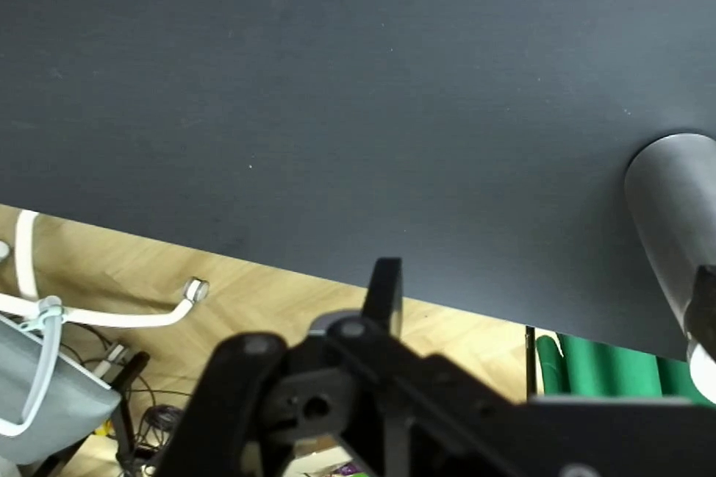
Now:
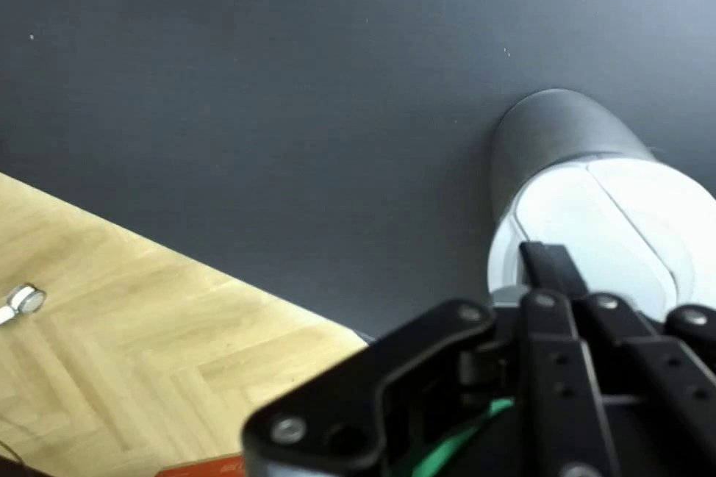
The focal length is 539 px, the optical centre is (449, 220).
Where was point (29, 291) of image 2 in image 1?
[197, 283]
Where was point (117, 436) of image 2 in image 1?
hidden
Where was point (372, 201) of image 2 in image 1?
[529, 235]
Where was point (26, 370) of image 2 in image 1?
[210, 342]
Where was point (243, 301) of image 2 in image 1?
hidden
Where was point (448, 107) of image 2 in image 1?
[583, 160]
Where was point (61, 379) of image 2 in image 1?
hidden
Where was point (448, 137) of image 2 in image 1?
[585, 181]
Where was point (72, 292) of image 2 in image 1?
[229, 277]
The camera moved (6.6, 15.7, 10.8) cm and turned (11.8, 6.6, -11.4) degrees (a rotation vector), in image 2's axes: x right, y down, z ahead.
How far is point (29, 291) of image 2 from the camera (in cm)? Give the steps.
Same point in image 1: (197, 283)
Lens distortion: small
With the camera's turn undone = (197, 283) rotated by (-11.8, -6.6, 11.4) degrees = (85, 343)
Shift in x = 85 - 29 = 56 px
Pixels from centre = 85 - 449 = -364 px
Depth = (focal length · move right - pixels from centre · move ahead) / shift = (539 · 6.6 - (-364) · 10.8) / 56 = (3557.4 - (-3931.2)) / 56 = 7488.6 / 56 = 133.7 cm
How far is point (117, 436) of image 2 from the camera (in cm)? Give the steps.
Same point in image 1: hidden, so can't triangulate
Depth by eye ≈ 153.2 cm
